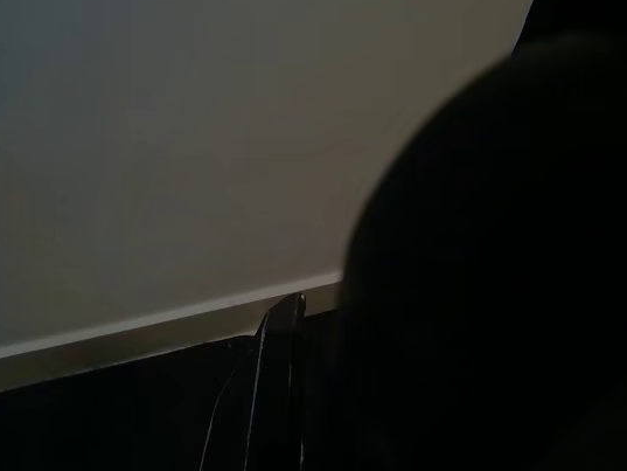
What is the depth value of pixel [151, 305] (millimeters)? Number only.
763
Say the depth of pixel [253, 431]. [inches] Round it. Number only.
3
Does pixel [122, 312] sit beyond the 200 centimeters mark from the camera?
no
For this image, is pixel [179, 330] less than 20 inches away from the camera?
no
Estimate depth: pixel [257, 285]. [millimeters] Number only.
803
